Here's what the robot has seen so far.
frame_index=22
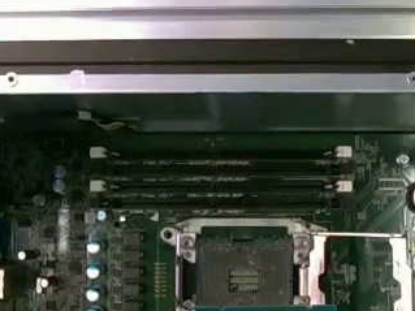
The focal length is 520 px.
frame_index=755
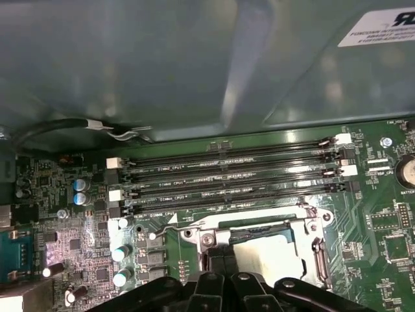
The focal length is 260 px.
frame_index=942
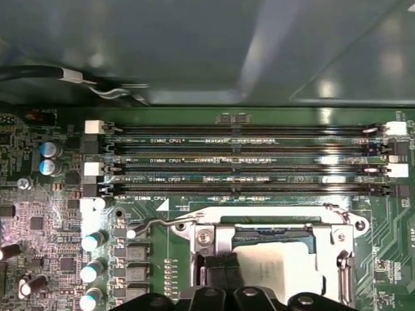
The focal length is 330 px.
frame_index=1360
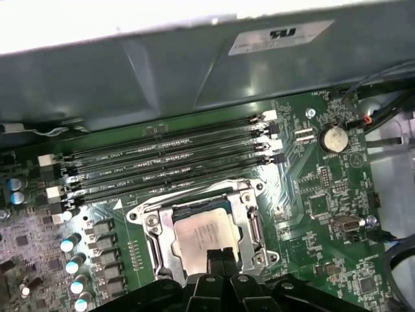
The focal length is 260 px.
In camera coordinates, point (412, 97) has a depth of 216 mm.
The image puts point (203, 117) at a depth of 186 mm.
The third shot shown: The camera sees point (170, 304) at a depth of 104 mm.
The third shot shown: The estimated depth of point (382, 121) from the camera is 171 mm.
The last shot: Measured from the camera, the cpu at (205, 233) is 180 mm away.
